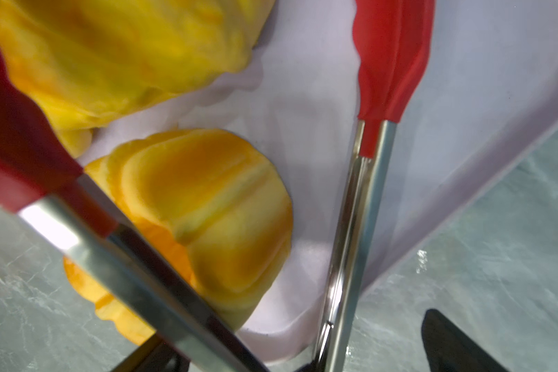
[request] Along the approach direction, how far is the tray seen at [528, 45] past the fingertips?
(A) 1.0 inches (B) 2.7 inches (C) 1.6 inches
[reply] (C)
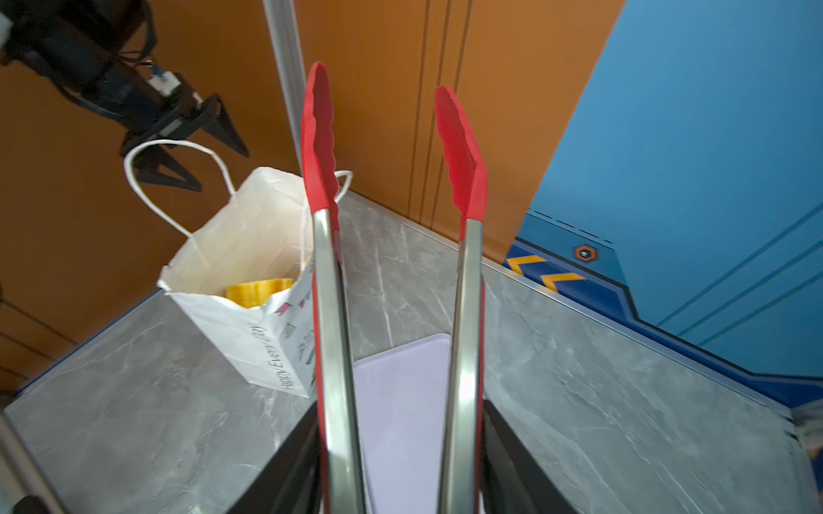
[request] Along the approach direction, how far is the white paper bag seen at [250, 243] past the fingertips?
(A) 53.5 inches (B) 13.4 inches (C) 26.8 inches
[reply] (B)
